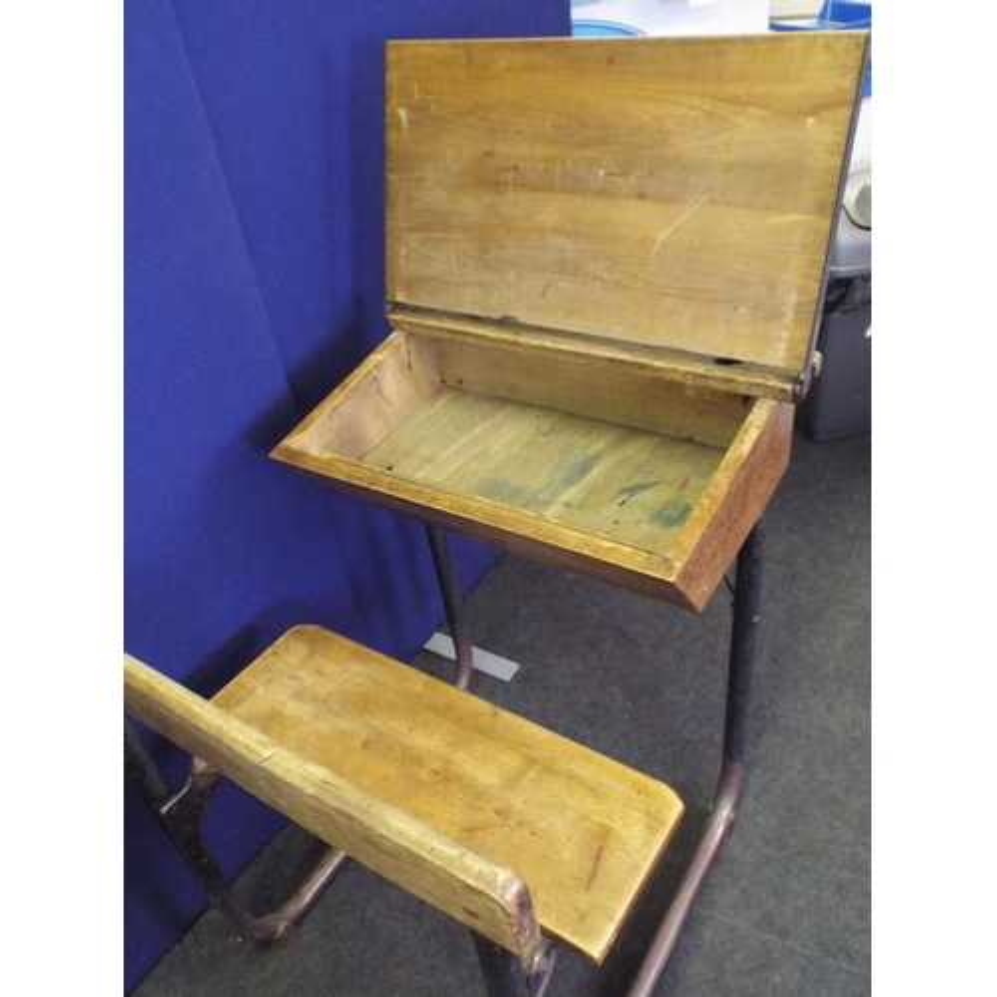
how far away is the wooden desk box seen at x=597, y=296 from the camera in this shot
Measure in meters. Leave out the unit.
1.46

Tell me if pixel x=415, y=565 is farther away than the wooden bench seat seen at x=429, y=786.
yes

What's the camera's distance to the hinged desk lid seen at x=623, y=184 in meters? Leave out the unit.
1.41

camera to pixel x=142, y=208 longer than camera to pixel x=431, y=451?
no

The desk storage compartment seen at x=553, y=457 is how far from the camera in meters? Leave out the unit.
1.59

What's the depth of pixel x=202, y=405 in this frame in meters? Leave out the unit.
1.53

How far is the wooden desk box seen at x=597, y=296 located from the desk storage compartment seen at x=553, y=457 in meters? Leave out the unit.
0.23

